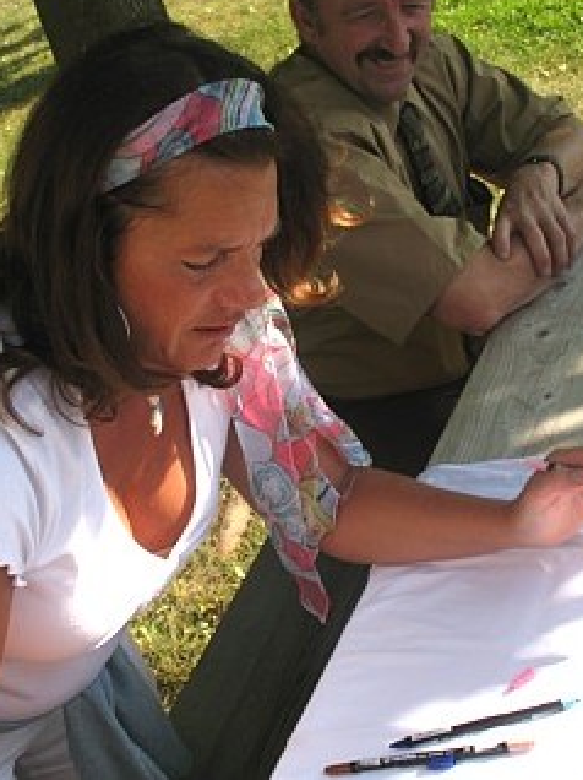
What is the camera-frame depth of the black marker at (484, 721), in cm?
140.6
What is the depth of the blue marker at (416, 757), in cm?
137.9
